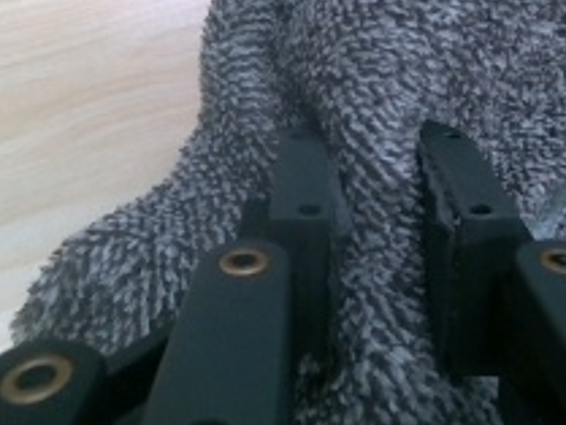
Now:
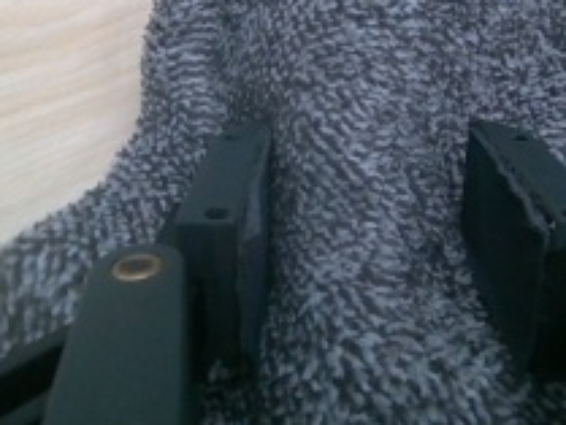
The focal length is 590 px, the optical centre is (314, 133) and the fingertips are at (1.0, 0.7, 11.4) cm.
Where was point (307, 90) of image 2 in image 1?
[338, 85]
